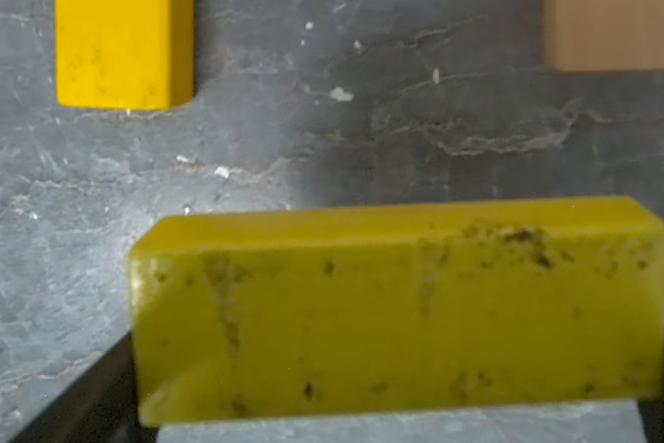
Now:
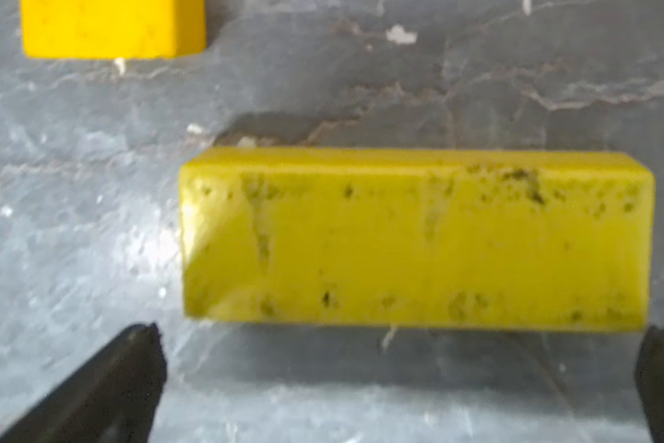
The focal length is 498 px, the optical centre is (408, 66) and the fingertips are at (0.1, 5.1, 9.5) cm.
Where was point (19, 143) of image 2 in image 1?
[46, 164]
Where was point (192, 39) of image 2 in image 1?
[182, 94]
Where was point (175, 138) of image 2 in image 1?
[167, 165]
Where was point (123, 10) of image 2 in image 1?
[132, 74]
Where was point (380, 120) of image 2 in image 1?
[324, 158]
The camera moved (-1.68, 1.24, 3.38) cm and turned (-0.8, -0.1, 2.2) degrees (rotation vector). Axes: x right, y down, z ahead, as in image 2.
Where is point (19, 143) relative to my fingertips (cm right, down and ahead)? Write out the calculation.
In image 1: (46, 164)
Lens distortion: small
Without the rotation = (46, 164) rotated by (0.8, 0.1, -2.2) degrees = (52, 170)
Disparity in x = 52 - 19 = 33 px
Pixels from centre = 52 - 408 = -356 px
Depth = (focal length × move right - pixels from centre × move ahead) / disparity = (498 × (-1.68) - (-356) × 3.38) / 33 = (-836.64 - (-1203.28)) / 33 = 366.64 / 33 = 11.1 cm
Right of the camera = (x - centre x) × depth / focal length = (19 - 408) × 11.1 / 498 = -8.7 cm
Down from the camera = (y - centre y) × depth / focal length = (143 - 66) × 11.1 / 498 = 1.7 cm
Offset = (right, down, depth) - fingertips = (-8.7, 1.7, 11.1) - (0.1, 5.1, 9.5) = (-8.8, -3.4, 1.6) cm
Is that point where the fingertips would close? no
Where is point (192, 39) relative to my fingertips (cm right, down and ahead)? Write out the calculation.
In image 1: (182, 94)
Lens distortion: small, but non-square pixels can throw off triangulation
Depth by eye ≈ 9.9 cm
Right of the camera = (x - centre x) × depth / focal length = (192 - 408) × 9.9 / 498 = -4.3 cm
Down from the camera = (y - centre y) × depth / focal length = (39 - 66) × 9.9 / 498 = -0.5 cm
Offset = (right, down, depth) - fingertips = (-4.3, -0.5, 9.9) - (0.1, 5.1, 9.5) = (-4.4, -5.6, 0.4) cm
Is that point where the fingertips would close? no
